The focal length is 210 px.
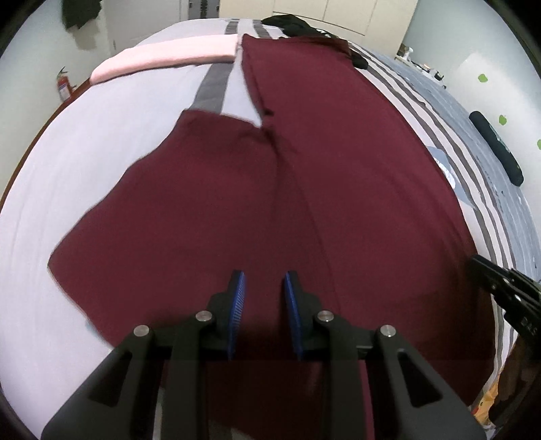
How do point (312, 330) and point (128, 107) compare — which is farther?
point (128, 107)

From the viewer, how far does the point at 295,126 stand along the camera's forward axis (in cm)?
18.5

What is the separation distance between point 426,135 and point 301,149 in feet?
0.981

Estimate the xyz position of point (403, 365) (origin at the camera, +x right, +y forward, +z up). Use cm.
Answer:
(5.0, 4.9, -5.2)

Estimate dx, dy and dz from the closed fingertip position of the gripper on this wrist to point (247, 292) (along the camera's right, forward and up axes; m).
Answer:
(-0.010, -0.015, -0.006)

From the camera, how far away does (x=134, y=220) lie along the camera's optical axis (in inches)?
4.90

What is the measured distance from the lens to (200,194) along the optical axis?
0.459ft

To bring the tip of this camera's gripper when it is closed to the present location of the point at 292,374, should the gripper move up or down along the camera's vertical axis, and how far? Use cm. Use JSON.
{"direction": "down", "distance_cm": 5.3}

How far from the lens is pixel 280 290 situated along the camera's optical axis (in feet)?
0.386

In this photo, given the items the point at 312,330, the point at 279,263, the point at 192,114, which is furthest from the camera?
the point at 192,114

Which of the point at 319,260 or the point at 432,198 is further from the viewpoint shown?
the point at 432,198

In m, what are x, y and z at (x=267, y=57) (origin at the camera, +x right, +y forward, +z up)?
(0.005, 0.292, 0.299)

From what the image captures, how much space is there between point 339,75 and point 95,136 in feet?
1.331

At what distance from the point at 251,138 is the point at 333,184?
0.258 ft

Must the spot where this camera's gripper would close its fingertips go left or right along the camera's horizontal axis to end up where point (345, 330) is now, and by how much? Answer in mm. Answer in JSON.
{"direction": "right", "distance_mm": 31}

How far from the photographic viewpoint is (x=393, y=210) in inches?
6.16

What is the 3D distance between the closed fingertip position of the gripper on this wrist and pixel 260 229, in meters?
0.030

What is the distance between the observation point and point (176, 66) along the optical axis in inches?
10.86

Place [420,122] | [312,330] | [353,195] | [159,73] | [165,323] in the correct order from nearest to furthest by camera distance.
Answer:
[312,330] < [165,323] < [353,195] < [159,73] < [420,122]

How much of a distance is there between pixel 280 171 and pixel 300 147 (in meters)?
0.034

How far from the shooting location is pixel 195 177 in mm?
146

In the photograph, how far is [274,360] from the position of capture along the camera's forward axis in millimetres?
98

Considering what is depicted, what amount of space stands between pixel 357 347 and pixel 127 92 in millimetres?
387

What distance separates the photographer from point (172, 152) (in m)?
0.157

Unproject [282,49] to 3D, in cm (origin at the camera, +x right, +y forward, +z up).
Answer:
(3.8, 33.8, 37.5)

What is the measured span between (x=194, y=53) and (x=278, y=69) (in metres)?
0.163

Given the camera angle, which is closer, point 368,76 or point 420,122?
point 420,122
